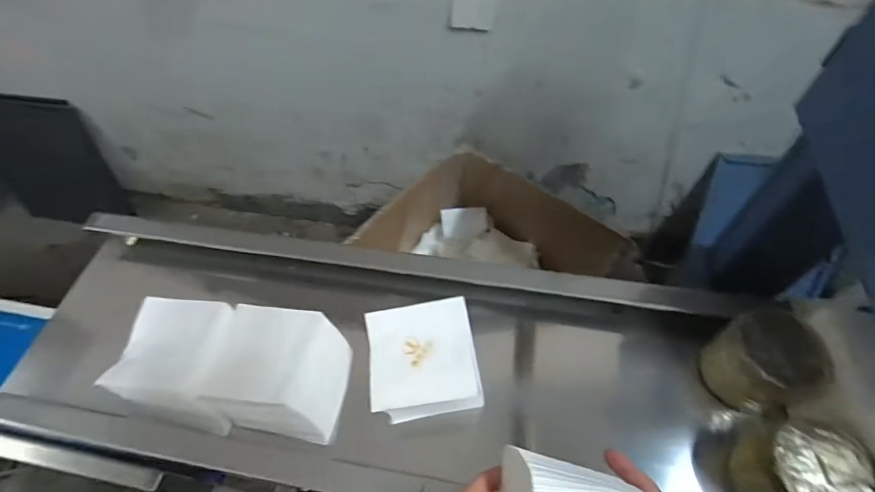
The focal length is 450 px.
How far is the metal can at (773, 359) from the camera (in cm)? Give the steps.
Edge pixels: (697, 364), (833, 364)
Actual size ≈ 15.9 cm
Apparent size = 833 - 697 = 136 px
Depth = focal length · actual size / apparent size = 450 · 15.9 / 136 = 52.6 cm
